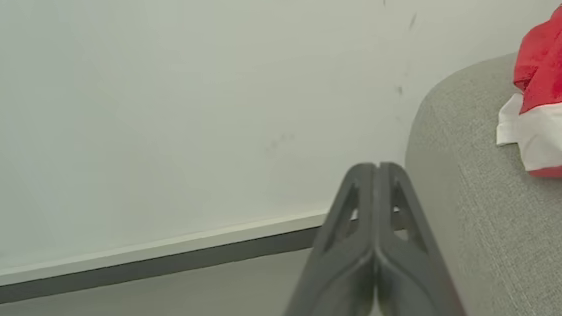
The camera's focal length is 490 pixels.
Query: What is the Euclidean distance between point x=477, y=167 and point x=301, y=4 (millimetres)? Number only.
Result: 357
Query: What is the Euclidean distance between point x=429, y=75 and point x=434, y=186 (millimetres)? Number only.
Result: 280
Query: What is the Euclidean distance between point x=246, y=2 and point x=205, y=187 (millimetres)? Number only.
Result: 289
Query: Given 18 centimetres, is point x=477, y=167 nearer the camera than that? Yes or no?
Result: no
